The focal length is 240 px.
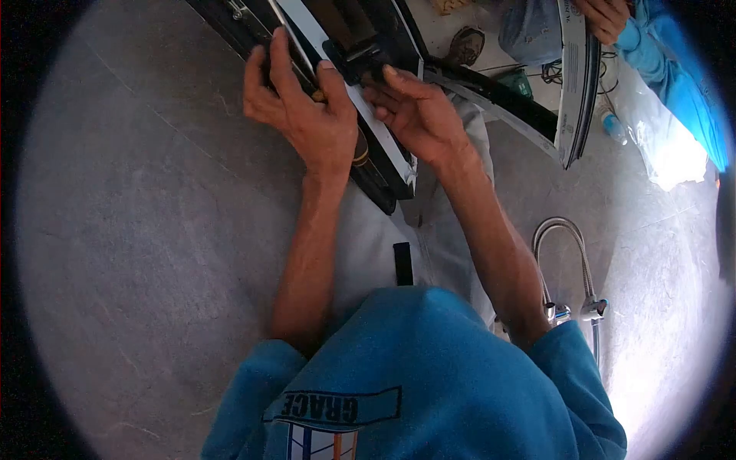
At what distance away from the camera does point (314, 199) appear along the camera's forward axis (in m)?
0.227

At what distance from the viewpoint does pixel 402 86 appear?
0.208m

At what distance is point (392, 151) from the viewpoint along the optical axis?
30.9 cm

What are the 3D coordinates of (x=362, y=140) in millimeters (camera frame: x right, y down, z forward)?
(-15, -98, 254)

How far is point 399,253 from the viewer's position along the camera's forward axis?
1.169ft

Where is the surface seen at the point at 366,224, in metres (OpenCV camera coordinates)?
(-0.013, -0.003, 0.352)

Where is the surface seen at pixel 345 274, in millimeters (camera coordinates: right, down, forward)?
(-41, 66, 317)

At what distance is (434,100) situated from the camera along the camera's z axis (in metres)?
0.213

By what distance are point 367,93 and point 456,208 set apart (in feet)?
0.560

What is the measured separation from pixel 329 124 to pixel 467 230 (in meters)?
0.195

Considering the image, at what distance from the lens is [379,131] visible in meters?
0.281

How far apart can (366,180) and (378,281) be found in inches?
5.92

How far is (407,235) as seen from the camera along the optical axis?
0.398 meters

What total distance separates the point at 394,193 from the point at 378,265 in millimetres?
117

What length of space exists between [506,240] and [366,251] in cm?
19.4

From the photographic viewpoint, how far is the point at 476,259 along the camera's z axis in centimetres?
27.7

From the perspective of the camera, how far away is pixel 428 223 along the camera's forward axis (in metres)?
0.435
